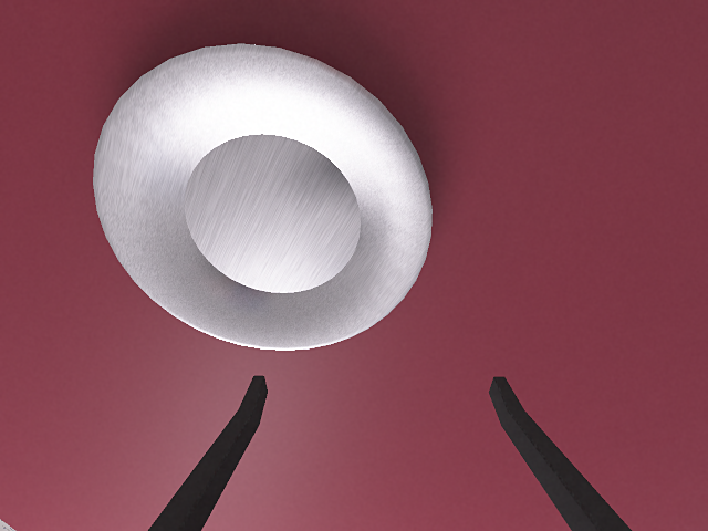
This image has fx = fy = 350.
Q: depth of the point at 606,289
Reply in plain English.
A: The distance between the lens and the point at 606,289 is 24.6 cm.
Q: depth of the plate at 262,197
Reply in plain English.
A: The distance between the lens and the plate at 262,197 is 20.1 cm.
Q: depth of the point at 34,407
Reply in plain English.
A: The distance between the lens and the point at 34,407 is 31.1 cm.
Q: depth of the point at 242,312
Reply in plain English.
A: The distance between the lens and the point at 242,312 is 23.8 cm.
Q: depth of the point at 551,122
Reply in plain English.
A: The distance between the lens and the point at 551,122 is 18.4 cm.
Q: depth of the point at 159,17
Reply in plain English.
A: The distance between the lens and the point at 159,17 is 15.7 cm.
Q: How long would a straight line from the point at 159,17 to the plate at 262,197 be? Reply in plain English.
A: Measured in 3D, the distance from the point at 159,17 to the plate at 262,197 is 9.2 cm.
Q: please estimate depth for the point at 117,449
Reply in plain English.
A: Measured from the camera, the point at 117,449 is 34.9 cm away.
